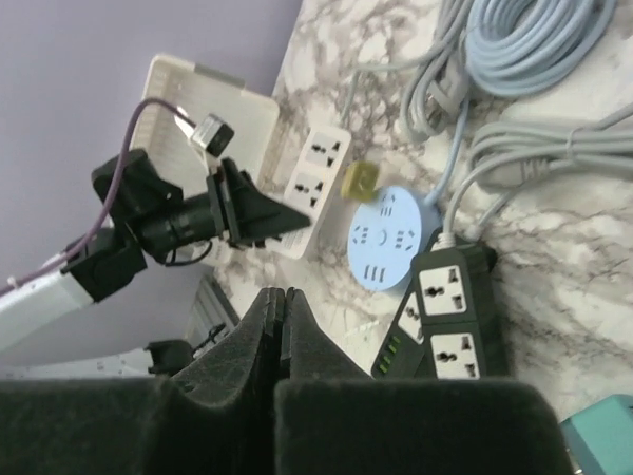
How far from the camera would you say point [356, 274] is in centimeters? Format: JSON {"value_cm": 48.1}
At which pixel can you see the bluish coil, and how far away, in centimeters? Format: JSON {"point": [538, 32], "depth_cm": 33.4}
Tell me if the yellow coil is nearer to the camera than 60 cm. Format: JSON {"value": null}
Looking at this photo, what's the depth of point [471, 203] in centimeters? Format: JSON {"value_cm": 41.5}
